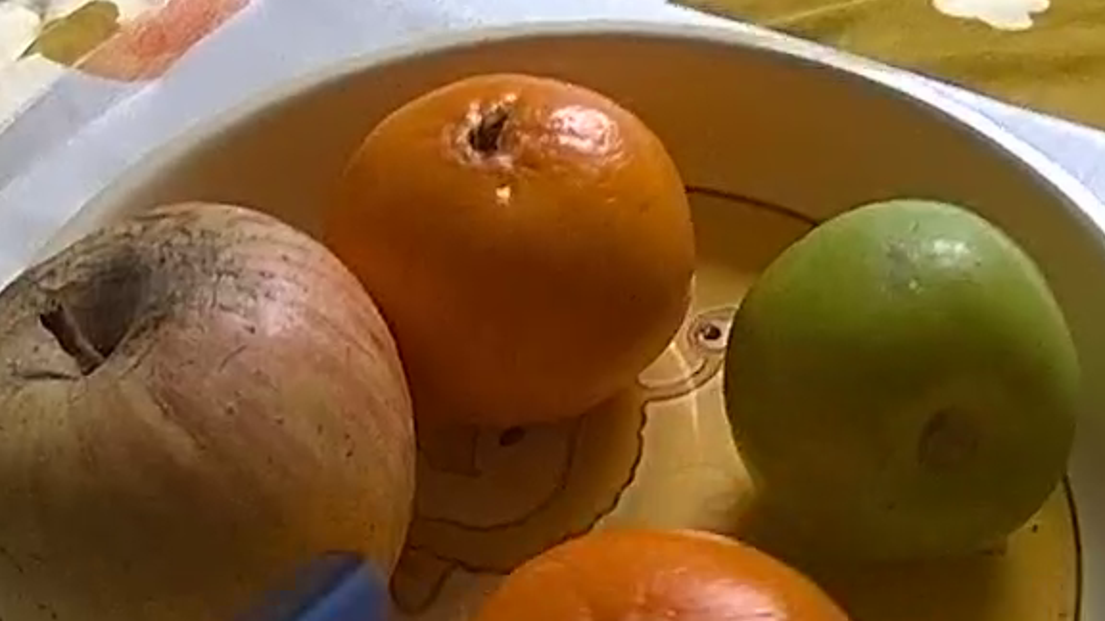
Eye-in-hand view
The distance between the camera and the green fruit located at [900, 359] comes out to 19.4 centimeters.
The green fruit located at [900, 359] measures 5.1 centimeters across.
